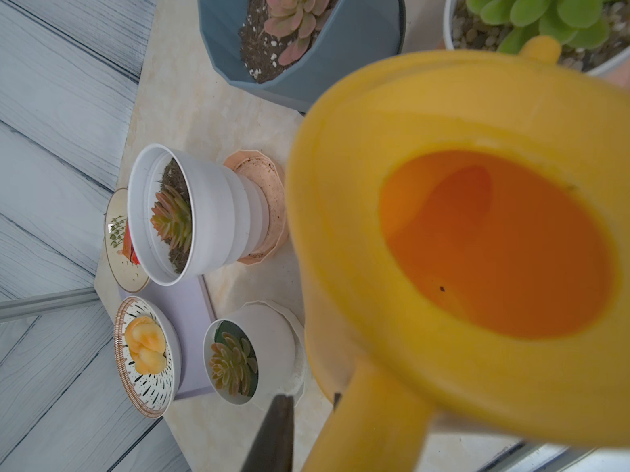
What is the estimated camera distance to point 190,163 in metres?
0.246

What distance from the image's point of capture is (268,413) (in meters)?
0.081

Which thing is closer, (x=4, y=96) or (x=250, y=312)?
(x=250, y=312)

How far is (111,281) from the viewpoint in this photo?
58.8 cm

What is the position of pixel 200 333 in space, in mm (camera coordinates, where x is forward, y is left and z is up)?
(420, 184, -147)

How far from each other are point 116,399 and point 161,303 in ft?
0.816

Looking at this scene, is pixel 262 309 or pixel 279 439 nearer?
pixel 279 439

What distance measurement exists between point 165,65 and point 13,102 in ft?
0.789

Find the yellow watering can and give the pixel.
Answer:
(497,243)

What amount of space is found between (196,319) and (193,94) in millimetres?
325

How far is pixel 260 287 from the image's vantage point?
1.165ft

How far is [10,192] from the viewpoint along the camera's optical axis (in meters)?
0.468

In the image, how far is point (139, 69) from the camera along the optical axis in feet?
1.643

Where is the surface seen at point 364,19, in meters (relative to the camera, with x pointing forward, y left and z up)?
(0.178, -0.031, 0.127)

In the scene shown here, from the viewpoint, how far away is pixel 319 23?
19.1 cm

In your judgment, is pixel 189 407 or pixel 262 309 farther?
pixel 189 407

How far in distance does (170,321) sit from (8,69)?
0.429 meters

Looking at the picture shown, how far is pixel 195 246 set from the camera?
23.9 centimetres
